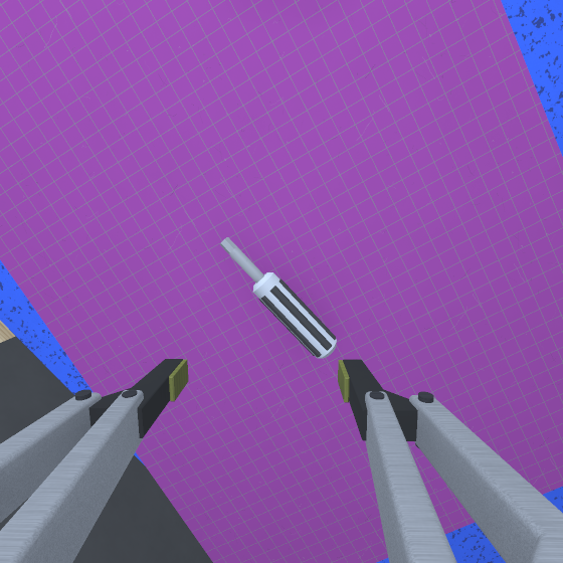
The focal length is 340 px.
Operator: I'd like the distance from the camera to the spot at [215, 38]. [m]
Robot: Approximately 0.233m
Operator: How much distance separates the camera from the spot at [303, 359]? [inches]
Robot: Approximately 10.9in
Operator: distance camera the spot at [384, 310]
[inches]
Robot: Approximately 10.5in
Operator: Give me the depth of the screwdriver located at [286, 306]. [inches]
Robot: Approximately 9.6in
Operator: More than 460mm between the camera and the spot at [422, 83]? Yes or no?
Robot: No
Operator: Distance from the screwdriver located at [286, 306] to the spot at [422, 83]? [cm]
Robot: Approximately 18.2cm
